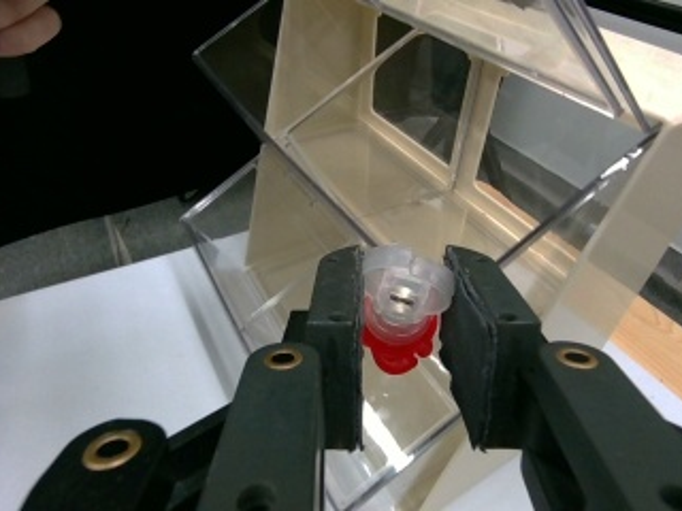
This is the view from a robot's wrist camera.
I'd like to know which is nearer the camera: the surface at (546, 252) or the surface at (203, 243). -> The surface at (546, 252)
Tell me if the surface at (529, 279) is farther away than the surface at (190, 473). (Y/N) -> Y
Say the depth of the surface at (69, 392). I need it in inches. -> Around 13.8 inches
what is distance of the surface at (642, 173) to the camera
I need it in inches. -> Around 5.7 inches
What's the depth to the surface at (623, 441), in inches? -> Around 2.0 inches
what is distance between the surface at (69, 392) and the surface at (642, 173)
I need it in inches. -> Around 15.2 inches
